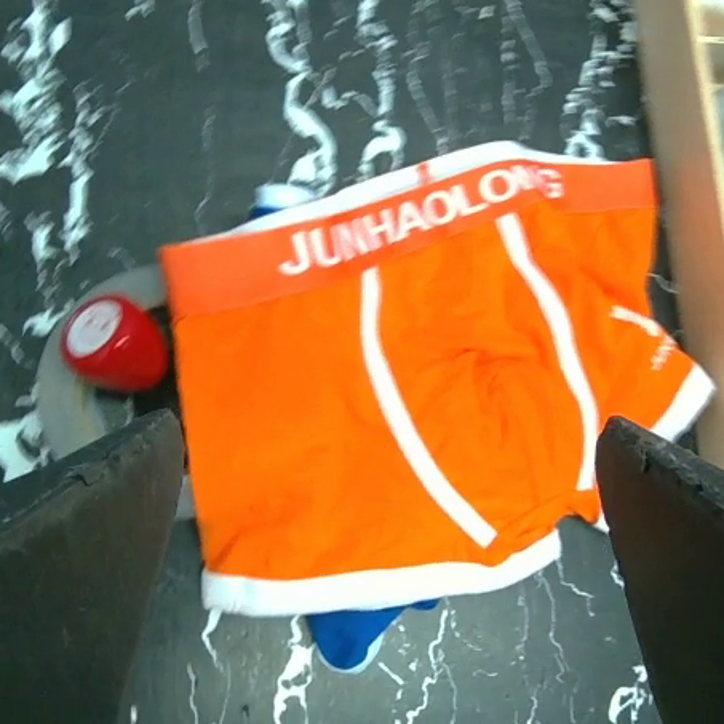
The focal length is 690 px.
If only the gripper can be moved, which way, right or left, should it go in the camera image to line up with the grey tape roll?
left
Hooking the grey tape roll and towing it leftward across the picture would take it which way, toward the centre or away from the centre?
away from the centre
